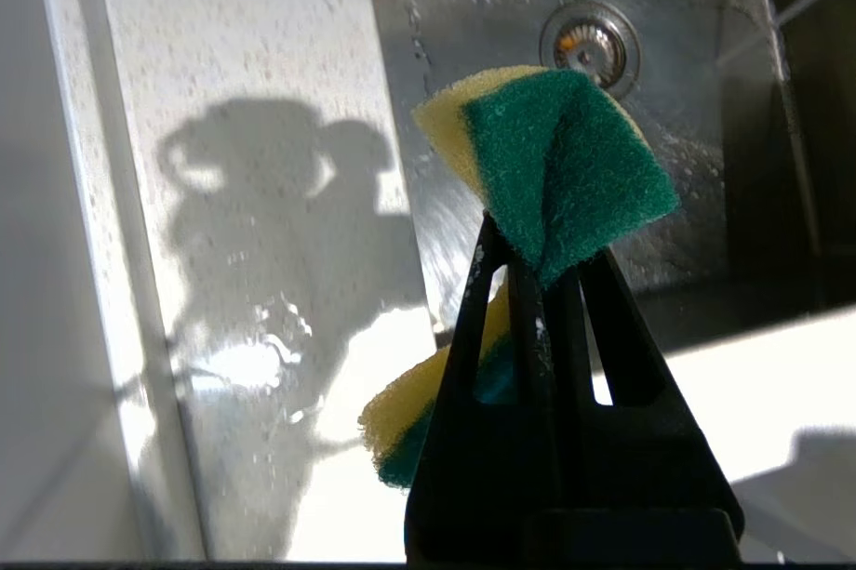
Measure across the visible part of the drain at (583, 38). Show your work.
Actual size ~ 11.1 cm
Edges: (546, 22), (638, 64)
Size in the image = sqrt((638 - 546)**2 + (64 - 22)**2) = 101 px
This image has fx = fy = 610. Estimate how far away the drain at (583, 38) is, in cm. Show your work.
Depth = focal length * actual size / size in the image = 610 * 11.1 / 101 = 67.0 cm
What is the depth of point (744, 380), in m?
0.426
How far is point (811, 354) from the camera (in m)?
0.441
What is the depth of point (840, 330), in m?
0.449
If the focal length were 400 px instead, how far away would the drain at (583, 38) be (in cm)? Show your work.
Depth = focal length * actual size / size in the image = 400 * 11.1 / 101 = 44.0 cm
